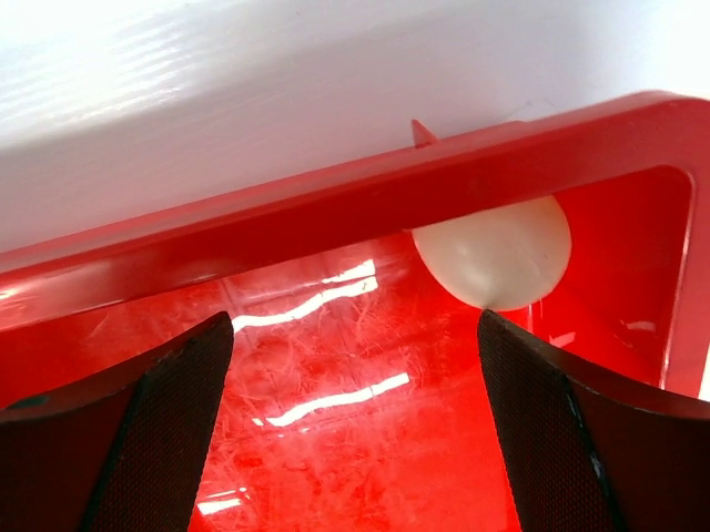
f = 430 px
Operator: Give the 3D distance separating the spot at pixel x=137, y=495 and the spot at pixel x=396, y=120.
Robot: 15.8 cm
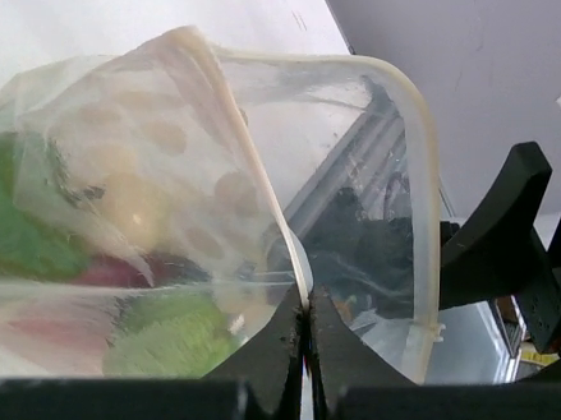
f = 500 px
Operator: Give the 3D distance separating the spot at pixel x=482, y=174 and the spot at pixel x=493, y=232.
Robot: 51.1 cm
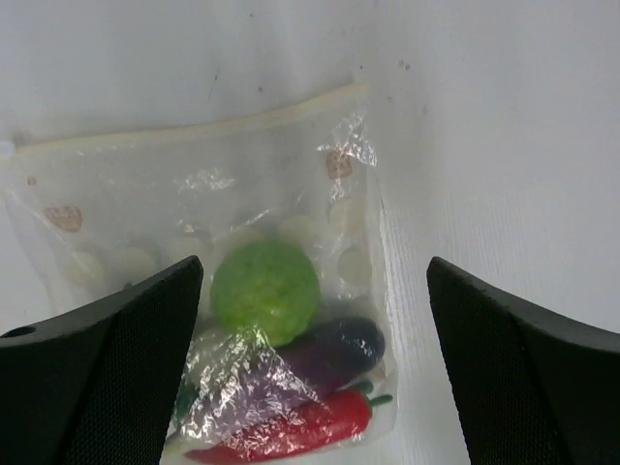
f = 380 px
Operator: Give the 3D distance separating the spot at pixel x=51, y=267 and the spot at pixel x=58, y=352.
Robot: 27.9 cm
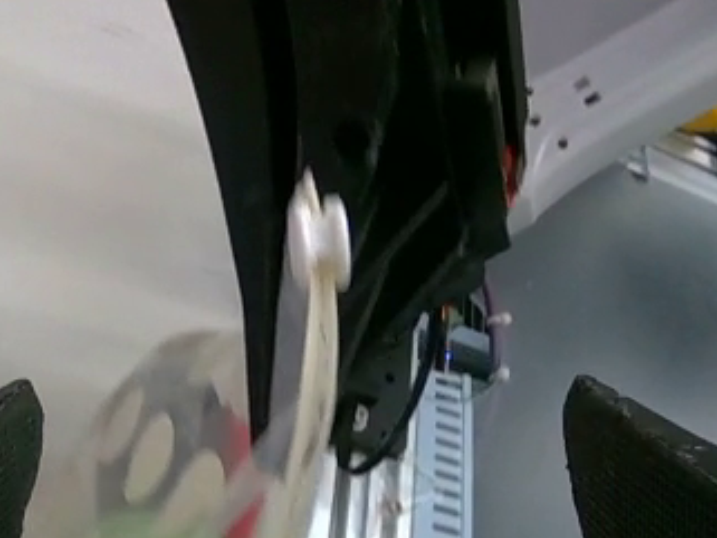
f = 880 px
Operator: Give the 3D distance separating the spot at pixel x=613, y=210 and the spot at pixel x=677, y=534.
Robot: 68.2 cm
